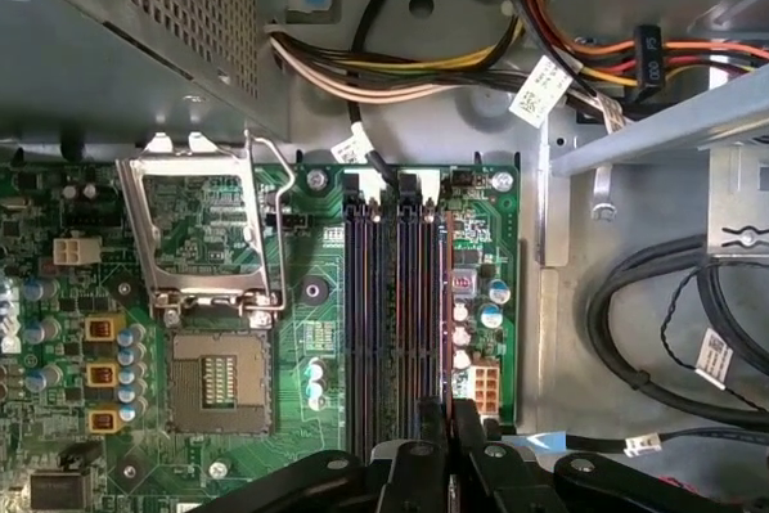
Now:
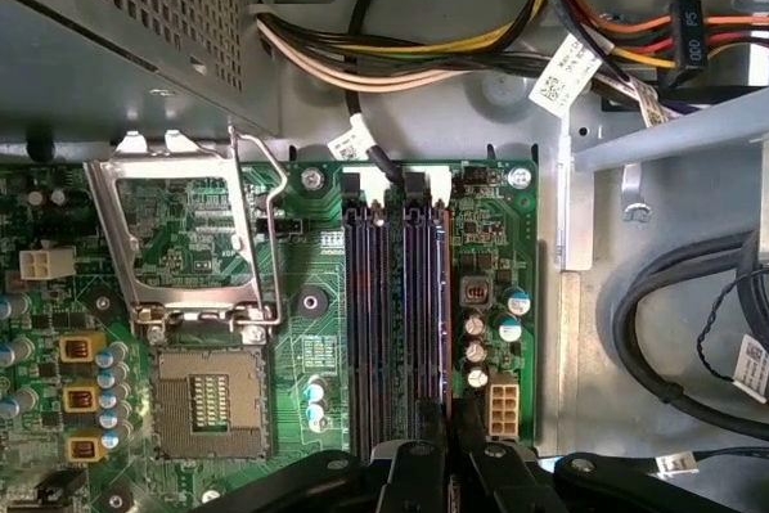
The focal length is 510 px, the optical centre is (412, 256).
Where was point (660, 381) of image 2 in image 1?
[630, 369]
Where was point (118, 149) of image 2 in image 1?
[147, 149]
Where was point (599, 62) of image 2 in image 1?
[570, 79]
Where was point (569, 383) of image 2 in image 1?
[547, 370]
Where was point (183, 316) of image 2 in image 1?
[197, 301]
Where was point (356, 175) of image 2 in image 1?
[356, 176]
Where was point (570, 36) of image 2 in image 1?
[544, 57]
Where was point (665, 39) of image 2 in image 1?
[630, 60]
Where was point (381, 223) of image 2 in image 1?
[377, 219]
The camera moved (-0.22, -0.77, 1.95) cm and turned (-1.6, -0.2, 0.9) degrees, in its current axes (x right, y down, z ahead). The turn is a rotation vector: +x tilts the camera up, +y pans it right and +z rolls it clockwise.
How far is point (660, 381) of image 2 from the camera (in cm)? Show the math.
Same point in image 1: (630, 369)
Lens distortion: small
Corrected for the turn = (630, 369) rotated by (1.6, 0.2, -0.9) degrees = (632, 351)
Parallax in y = 351 - 381 = -30 px
Pixels from centre = 351 - 256 = 95 px
Depth = (focal length × move down - pixels from centre × move ahead) / parallax = (510 × (-0.77) - 95 × 1.95) / (-30) = (-392.7 - 185.25) / (-30) = -577.95 / (-30) = 19.3 cm
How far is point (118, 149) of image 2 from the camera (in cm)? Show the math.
Same point in image 1: (147, 149)
Lens distortion: small
Corrected for the turn = (147, 149) rotated by (1.6, 0.2, -0.9) degrees = (146, 138)
Parallax in x = 146 - 118 = 28 px
Pixels from centre = 146 - 412 = -266 px
Depth = (focal length × move right - pixels from centre × move ahead) / parallax = (510 × (-0.22) - (-266) × 1.95) / 28 = (-112.2 - (-518.7)) / 28 = 406.5 / 28 = 14.5 cm
